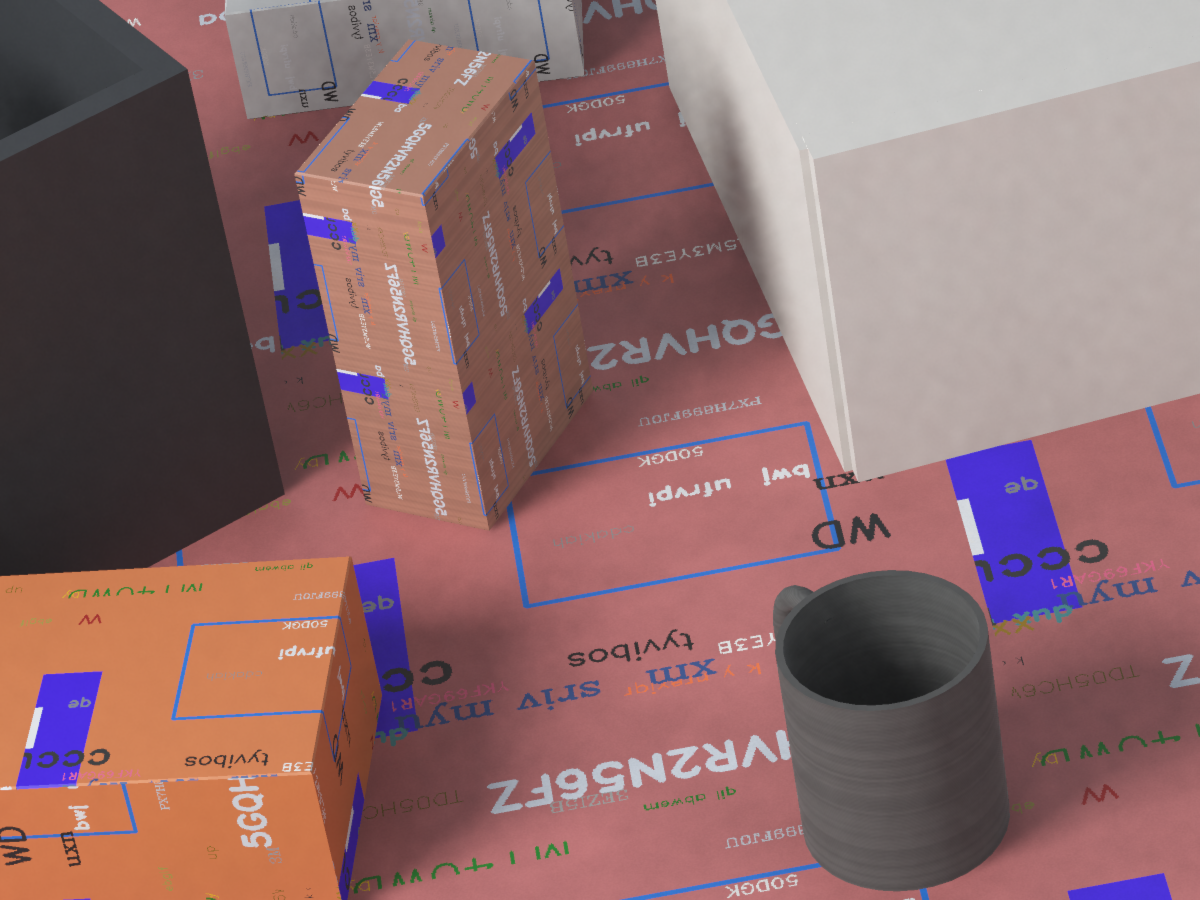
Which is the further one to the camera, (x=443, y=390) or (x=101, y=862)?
(x=443, y=390)

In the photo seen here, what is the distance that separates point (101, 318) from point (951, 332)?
1.136ft

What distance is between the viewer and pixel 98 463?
6.923ft

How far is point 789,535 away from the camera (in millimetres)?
2110

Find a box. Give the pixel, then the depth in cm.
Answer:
[446, 282], 206.3 cm

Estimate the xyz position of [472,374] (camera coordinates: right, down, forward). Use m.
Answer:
(-0.052, -0.031, 2.098)

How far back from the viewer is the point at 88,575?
203.3cm

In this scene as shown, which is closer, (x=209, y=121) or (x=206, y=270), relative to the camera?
(x=206, y=270)

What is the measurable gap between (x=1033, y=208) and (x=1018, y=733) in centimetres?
22.1

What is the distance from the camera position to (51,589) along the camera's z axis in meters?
2.030

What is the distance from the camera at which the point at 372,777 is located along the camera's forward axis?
6.654 ft

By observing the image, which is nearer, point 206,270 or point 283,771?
point 283,771

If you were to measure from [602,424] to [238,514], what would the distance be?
0.524 ft

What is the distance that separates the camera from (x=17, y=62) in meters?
2.172

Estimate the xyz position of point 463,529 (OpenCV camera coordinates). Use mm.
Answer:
(-57, 33, 2143)

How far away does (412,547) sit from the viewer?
213.8 centimetres

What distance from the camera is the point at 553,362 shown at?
216.3 centimetres

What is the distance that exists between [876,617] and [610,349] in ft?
1.021
